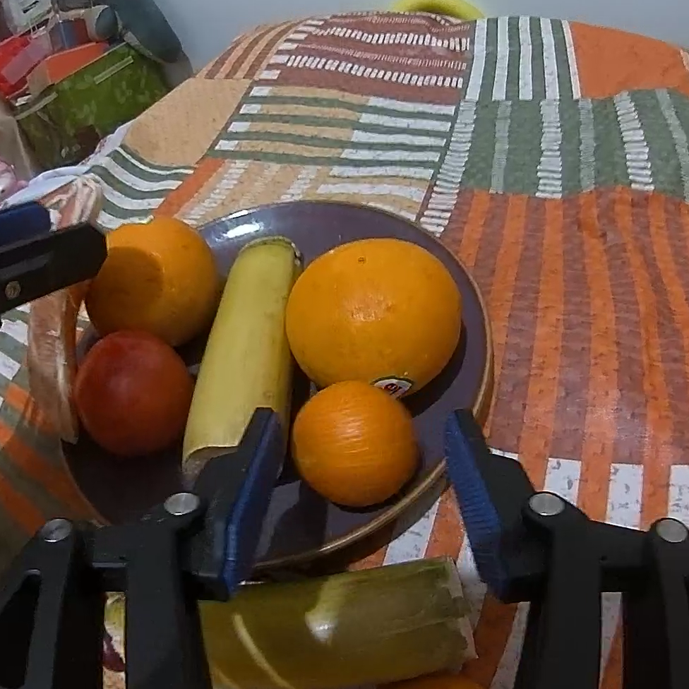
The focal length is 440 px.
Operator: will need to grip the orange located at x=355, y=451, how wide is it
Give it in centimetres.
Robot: 3.6 centimetres.
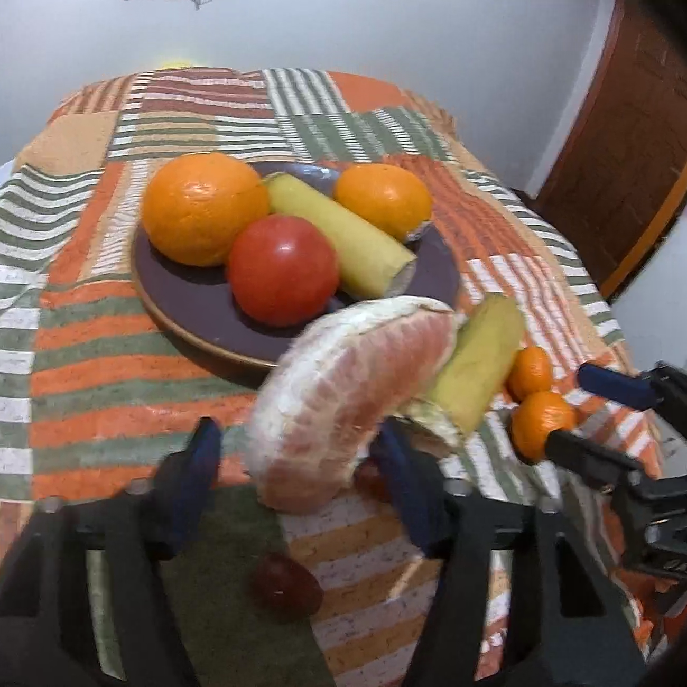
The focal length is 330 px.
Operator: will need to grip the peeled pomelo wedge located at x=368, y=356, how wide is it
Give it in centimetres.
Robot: 4.0 centimetres.
